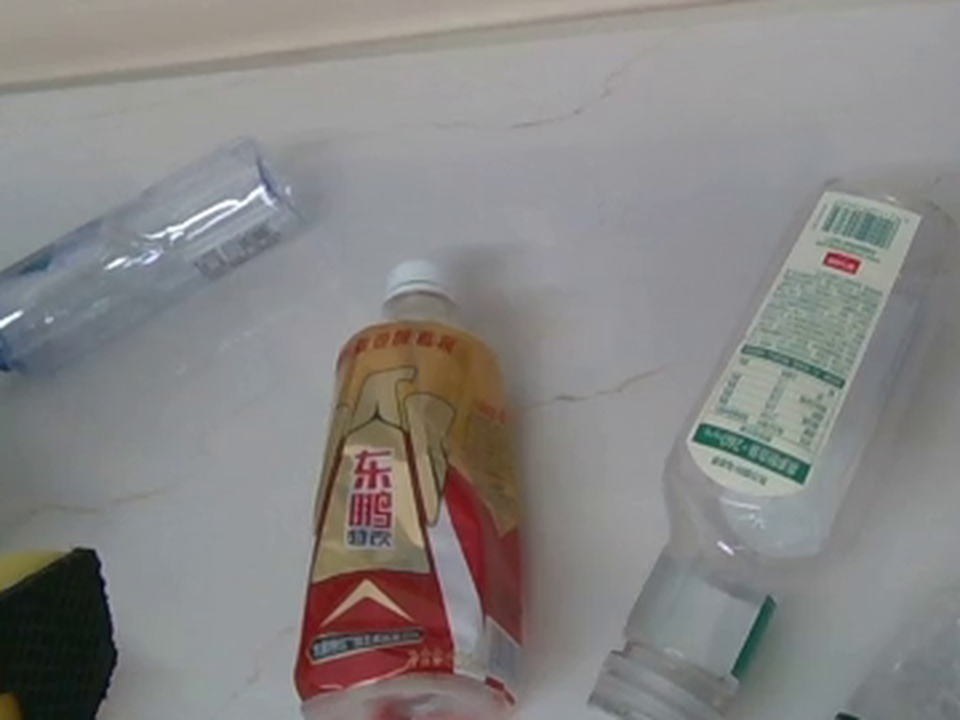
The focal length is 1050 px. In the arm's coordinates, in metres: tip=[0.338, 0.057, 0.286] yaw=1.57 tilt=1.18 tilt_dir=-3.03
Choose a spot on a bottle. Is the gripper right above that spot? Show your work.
Bottle: at (761, 465)
Spot straight below the gripper: below the picture
Gap right in the picture ~ -0.008 m
Gap up in the picture ~ 0.123 m
Picture right, in the arm's axes = (cos(yaw), sin(yaw)) = (cos(1.57), sin(1.57)) = (0.001, 1.000)
Picture up, in the arm's axes = (-sin(yaw), cos(yaw)) = (-1.000, 0.001)
Move = gap right * picture right + gap up * picture up = -0.008 * (0.001, 1.000) + 0.123 * (-1.000, 0.001) = (-0.123, -0.008) m
Target = tip + move = (0.338, 0.057) + (-0.123, -0.008) = (0.215, 0.049) m
Length of the move = sqrt((-0.123)**2 + (-0.008)**2) = 0.123 m
Lined up (within 0.02 m)? 0.123 >= 0.02, so no
